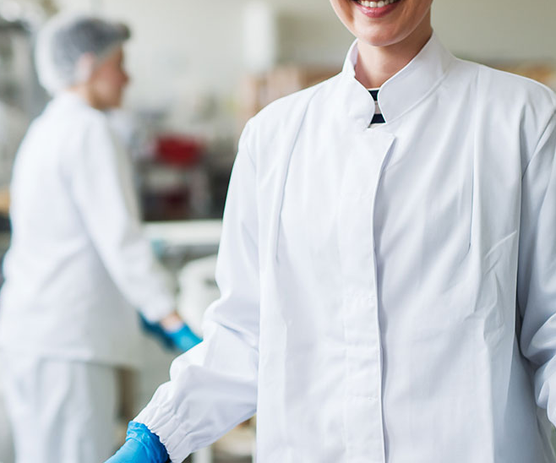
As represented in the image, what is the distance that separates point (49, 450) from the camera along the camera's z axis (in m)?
2.47

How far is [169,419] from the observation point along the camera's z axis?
1.25 meters

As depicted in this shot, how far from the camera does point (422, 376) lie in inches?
45.1

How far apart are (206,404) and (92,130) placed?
131 centimetres

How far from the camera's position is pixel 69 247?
2450mm

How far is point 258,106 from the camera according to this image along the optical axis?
9.03 metres

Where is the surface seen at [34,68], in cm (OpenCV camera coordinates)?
(-112, -75, 456)

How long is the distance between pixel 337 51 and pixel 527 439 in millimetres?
9823

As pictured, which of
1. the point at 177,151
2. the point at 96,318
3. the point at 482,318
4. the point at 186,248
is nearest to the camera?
the point at 482,318

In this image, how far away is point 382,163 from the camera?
118cm

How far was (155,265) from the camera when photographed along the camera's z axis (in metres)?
2.39

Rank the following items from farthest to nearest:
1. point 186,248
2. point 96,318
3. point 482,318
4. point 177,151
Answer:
1. point 177,151
2. point 186,248
3. point 96,318
4. point 482,318

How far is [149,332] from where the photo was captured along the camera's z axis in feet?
9.33

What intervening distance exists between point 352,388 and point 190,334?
1.24m

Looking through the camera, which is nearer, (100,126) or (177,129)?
(100,126)

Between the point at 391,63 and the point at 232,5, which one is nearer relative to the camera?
the point at 391,63

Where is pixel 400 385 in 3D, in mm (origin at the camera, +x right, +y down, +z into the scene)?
(142, 179, 1153)

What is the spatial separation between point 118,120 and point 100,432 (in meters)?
4.89

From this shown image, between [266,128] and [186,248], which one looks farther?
[186,248]

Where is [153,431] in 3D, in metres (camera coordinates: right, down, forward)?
(-0.15, 0.25, 1.24)

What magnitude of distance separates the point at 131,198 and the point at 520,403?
1460 millimetres

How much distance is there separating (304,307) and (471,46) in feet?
31.9

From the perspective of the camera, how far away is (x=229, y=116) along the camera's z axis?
10518 millimetres
